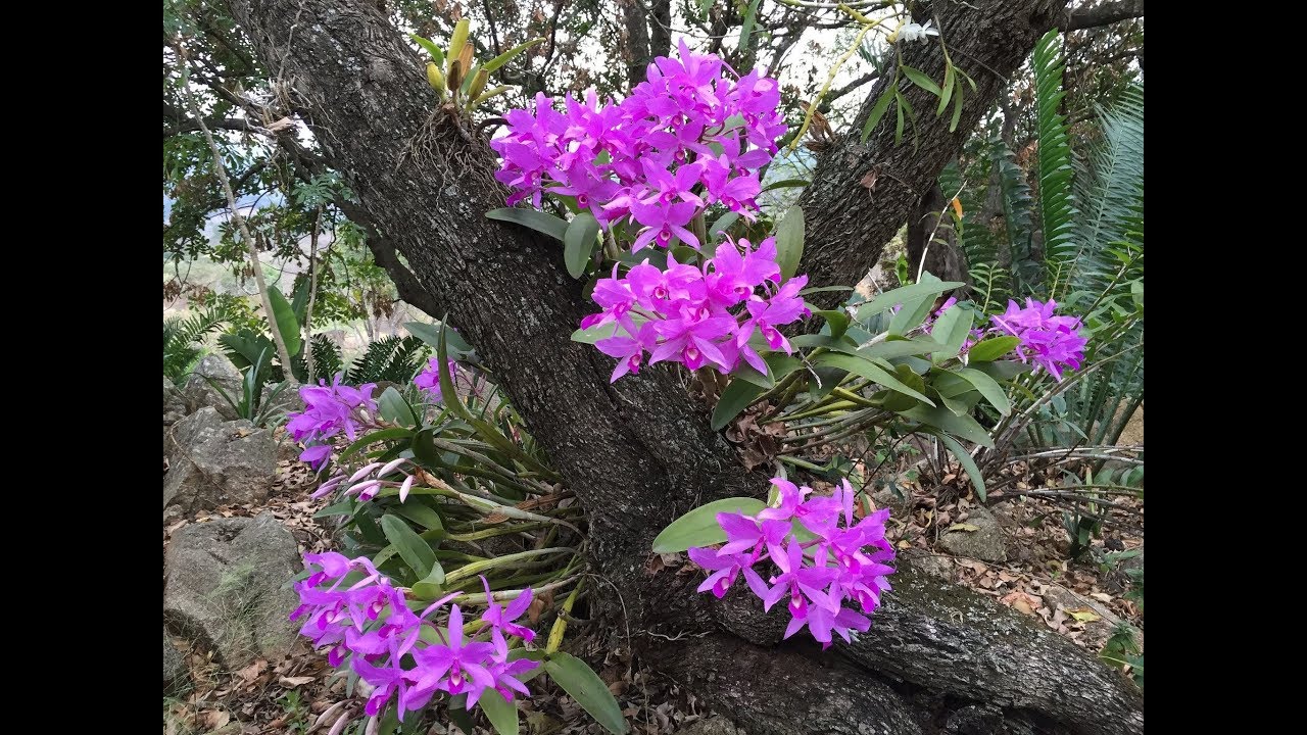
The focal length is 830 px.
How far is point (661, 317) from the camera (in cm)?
84.2
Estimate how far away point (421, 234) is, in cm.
106.5
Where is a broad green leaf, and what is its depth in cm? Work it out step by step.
Location: (869, 373)
Edge pixels: (822, 354), (933, 401)
Apparent size = √((933 − 822)² + (401 − 354)²) = 121 px
True size ≈ 13.5 cm
Depth = focal length × true size ÷ apparent size = 830 × 13.5 ÷ 121 = 92.6 cm
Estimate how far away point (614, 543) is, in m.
1.12
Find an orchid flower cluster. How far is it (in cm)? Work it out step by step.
Location: (663, 198)
Edge pixels: (626, 98), (736, 368)
Apparent size = √((736 − 626)² + (368 − 98)²) = 292 px
True size ≈ 33.2 cm
Depth = focal length × true size ÷ apparent size = 830 × 33.2 ÷ 292 = 94.4 cm
